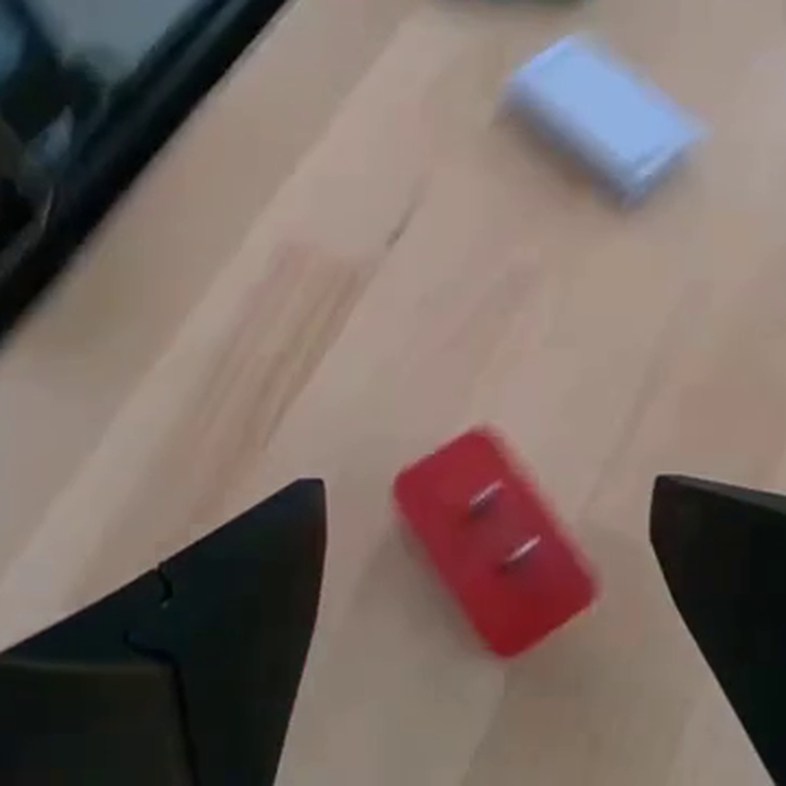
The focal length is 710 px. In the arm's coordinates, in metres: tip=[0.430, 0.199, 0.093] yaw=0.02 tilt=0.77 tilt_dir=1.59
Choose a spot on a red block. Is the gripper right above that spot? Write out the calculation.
Red block: at (494, 540)
Spot straight below the gripper: (484, 566)
Gap right in the image ≈ 0.003 m
Gap up in the image ≈ 0.006 m
Image right, in the arm's axes = (cos(yaw), sin(yaw)) = (cos(0.02), sin(0.02)) = (1.000, 0.020)
Image up, in the arm's axes = (-sin(yaw), cos(yaw)) = (-0.020, 1.000)
Move = gap right × image right + gap up × image up = 0.003 × (1.000, 0.020) + 0.006 × (-0.020, 1.000) = (0.003, 0.006) m
Target = tip + move = (0.430, 0.199) + (0.003, 0.006) = (0.433, 0.205) m
Length of the move = √(0.003² + 0.006²) = 0.007 m
Lined up (within 0.02 m)? 0.007 < 0.02, so yes
